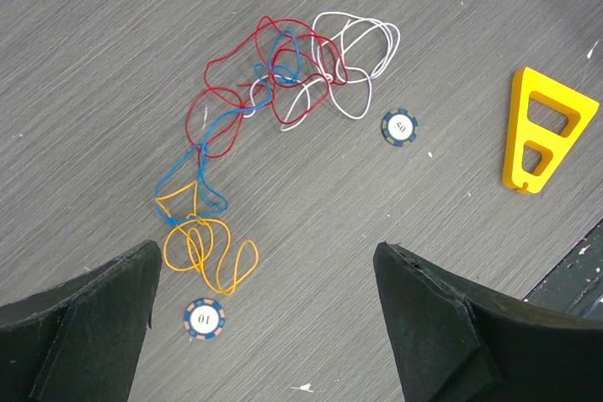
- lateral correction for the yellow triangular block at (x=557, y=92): right
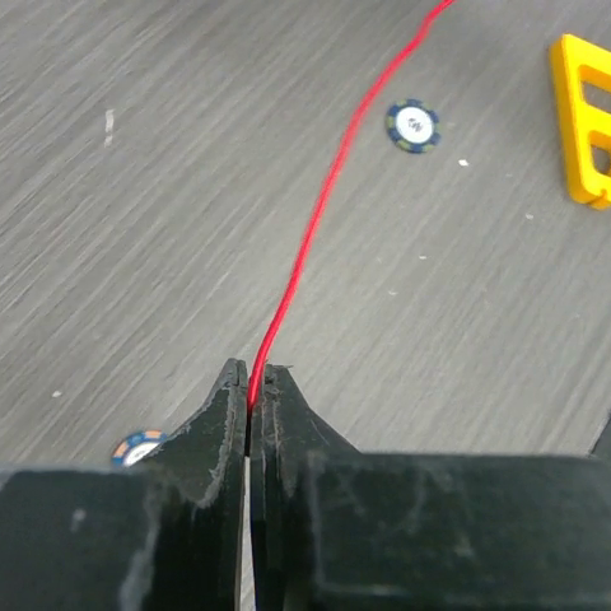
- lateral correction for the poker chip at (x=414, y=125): right
